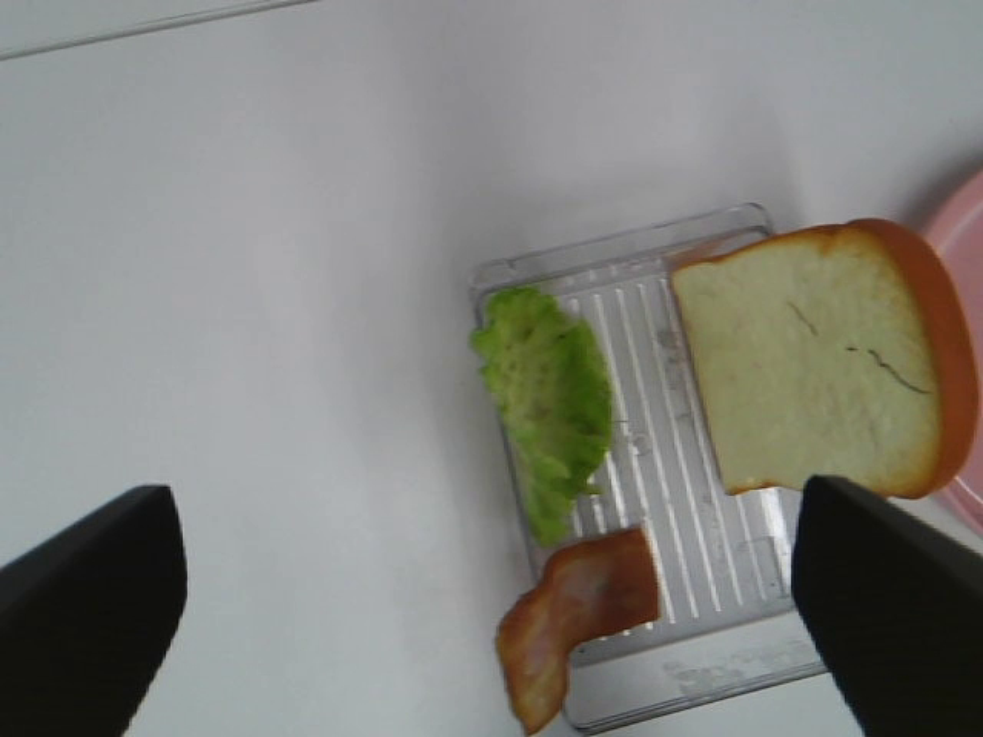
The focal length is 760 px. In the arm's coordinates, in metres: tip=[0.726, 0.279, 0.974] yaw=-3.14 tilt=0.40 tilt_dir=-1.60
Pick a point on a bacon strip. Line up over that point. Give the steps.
Bacon strip: at (595, 591)
Spot straight below the gripper: (470, 417)
Offset right in the image ≈ 0.060 m
Offset up in the image ≈ -0.079 m
Image right, in the arm's axes = (cos(yaw), sin(yaw)) = (cos(-3.14), sin(-3.14)) = (-1.000, -0.002)
Image up, in the arm's axes = (-sin(yaw), cos(yaw)) = (0.002, -1.000)
Move = offset right × image right + offset up × image up = 0.060 × (-1.000, -0.002) + (-0.079) × (0.002, -1.000) = (-0.060, 0.079) m
Goal = tip + move = (0.726, 0.279) + (-0.060, 0.079) = (0.666, 0.358) m
Distance to move = √((-0.060)² + 0.079²) = 0.099 m
Lined up to begin with (within 0.02 m)? 0.099 ≥ 0.02, so no
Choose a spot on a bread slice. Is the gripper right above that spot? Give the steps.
Bread slice: at (827, 333)
Spot straight below the gripper: (470, 417)
Offset right in the image ≈ 0.126 m
Offset up in the image ≈ 0.040 m
Image right, in the arm's axes = (cos(yaw), sin(yaw)) = (cos(-3.14), sin(-3.14)) = (-1.000, -0.002)
Image up, in the arm's axes = (-sin(yaw), cos(yaw)) = (0.002, -1.000)
Move = offset right × image right + offset up × image up = 0.126 × (-1.000, -0.002) + 0.040 × (0.002, -1.000) = (-0.126, -0.040) m
Goal = tip + move = (0.726, 0.279) + (-0.126, -0.040) = (0.600, 0.239) m
Distance to move = √((-0.126)² + (-0.040)²) = 0.132 m
Lined up (within 0.02 m)? 0.132 ≥ 0.02, so no
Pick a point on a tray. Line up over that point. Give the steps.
Tray: at (728, 636)
Spot straight below the gripper: (470, 417)
Offset right in the image ≈ 0.125 m
Offset up in the image ≈ -0.100 m
Image right, in the arm's axes = (cos(yaw), sin(yaw)) = (cos(-3.14), sin(-3.14)) = (-1.000, -0.002)
Image up, in the arm's axes = (-sin(yaw), cos(yaw)) = (0.002, -1.000)
Move = offset right × image right + offset up × image up = 0.125 × (-1.000, -0.002) + (-0.100) × (0.002, -1.000) = (-0.125, 0.100) m
Goal = tip + move = (0.726, 0.279) + (-0.125, 0.100) = (0.601, 0.379) m
Distance to move = √((-0.125)² + 0.100²) = 0.160 m
Lined up to begin with (within 0.02 m)? 0.160 ≥ 0.02, so no
